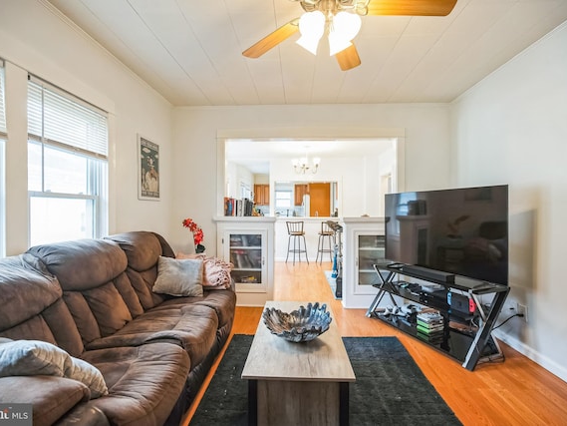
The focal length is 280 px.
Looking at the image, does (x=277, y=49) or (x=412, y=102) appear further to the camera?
(x=412, y=102)

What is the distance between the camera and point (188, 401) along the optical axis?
173 cm

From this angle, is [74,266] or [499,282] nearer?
[74,266]

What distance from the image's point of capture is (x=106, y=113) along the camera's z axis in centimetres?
239

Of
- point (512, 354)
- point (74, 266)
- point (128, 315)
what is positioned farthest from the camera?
point (512, 354)

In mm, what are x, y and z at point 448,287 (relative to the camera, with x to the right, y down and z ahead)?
(1453, 657, 2474)

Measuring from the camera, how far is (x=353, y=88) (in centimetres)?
305

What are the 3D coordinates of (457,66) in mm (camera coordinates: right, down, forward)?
(1604, -1347, 2592)

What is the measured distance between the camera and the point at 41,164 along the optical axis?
1853 mm

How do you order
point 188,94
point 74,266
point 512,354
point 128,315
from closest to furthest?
point 74,266 → point 128,315 → point 512,354 → point 188,94

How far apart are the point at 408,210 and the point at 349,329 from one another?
4.51 ft

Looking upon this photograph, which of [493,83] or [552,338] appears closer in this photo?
[552,338]

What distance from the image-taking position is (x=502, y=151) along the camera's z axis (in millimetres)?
2616

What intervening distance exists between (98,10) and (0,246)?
1.59 meters

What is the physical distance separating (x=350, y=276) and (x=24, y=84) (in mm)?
3389

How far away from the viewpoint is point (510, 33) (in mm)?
2105

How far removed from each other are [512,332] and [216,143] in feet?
12.1

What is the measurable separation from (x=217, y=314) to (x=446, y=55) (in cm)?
289

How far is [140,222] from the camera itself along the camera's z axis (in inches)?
115

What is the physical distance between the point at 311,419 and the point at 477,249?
1891 millimetres

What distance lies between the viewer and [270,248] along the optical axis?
3566mm

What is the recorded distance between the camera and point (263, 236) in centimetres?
358

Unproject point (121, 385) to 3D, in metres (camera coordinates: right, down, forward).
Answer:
(-0.73, 0.78, 1.26)
